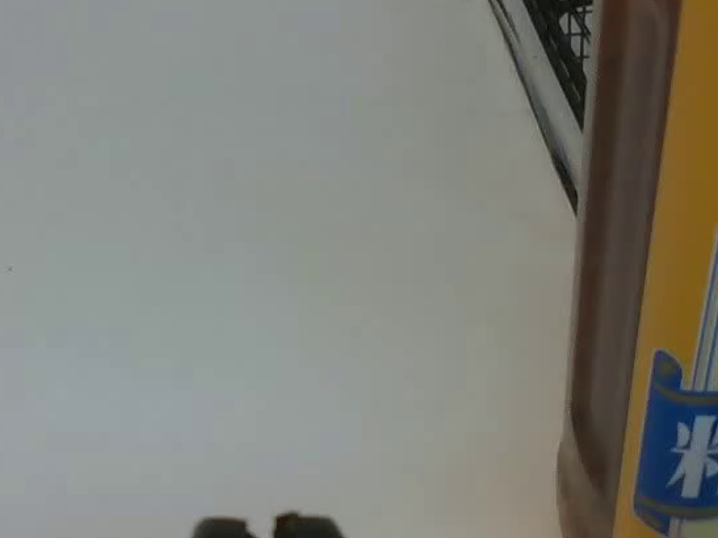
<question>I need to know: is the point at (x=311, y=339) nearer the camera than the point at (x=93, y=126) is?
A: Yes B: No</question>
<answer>A</answer>
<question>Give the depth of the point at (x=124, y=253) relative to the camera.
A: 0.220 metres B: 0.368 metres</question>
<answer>B</answer>
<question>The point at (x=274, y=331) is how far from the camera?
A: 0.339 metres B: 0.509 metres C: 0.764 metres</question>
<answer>A</answer>
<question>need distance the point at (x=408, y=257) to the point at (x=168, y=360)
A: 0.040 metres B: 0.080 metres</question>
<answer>B</answer>
